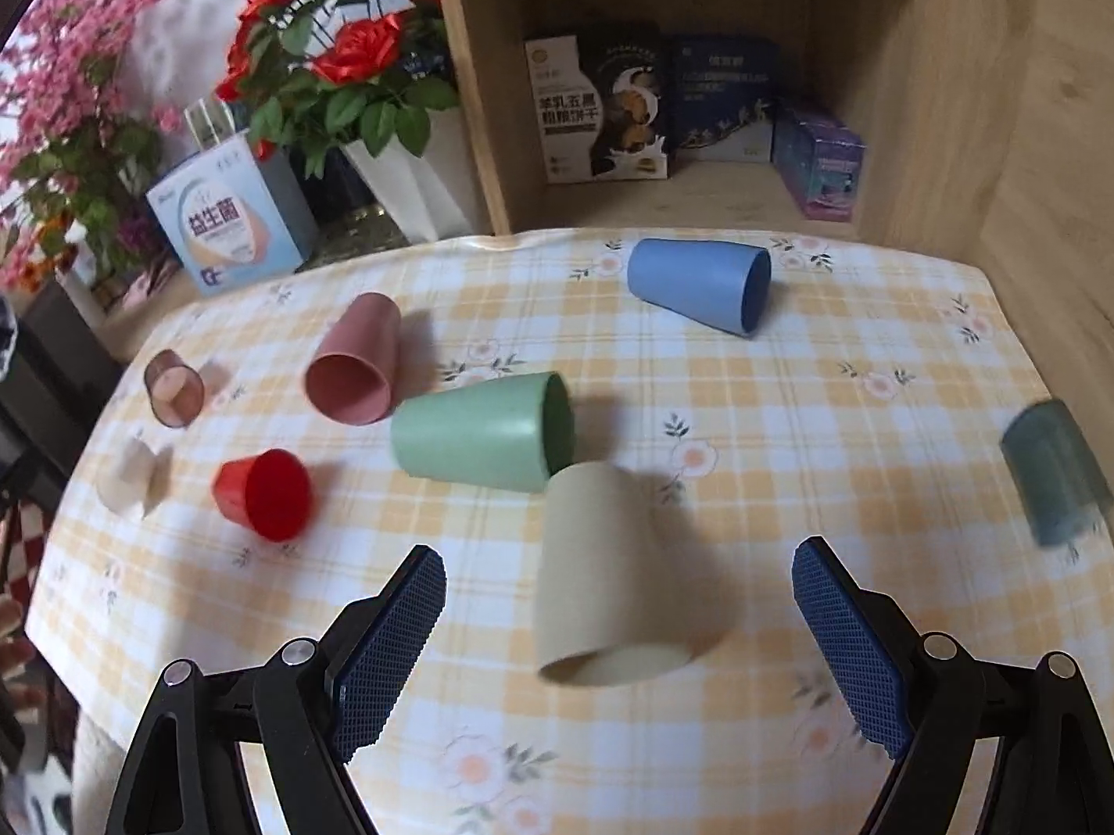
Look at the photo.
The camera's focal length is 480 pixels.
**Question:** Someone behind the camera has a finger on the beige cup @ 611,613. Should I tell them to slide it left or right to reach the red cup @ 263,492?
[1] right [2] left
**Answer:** 2

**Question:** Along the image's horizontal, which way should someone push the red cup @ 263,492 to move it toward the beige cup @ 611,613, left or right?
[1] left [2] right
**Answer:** 2

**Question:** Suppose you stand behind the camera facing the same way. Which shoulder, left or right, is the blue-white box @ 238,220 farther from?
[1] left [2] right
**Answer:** 2

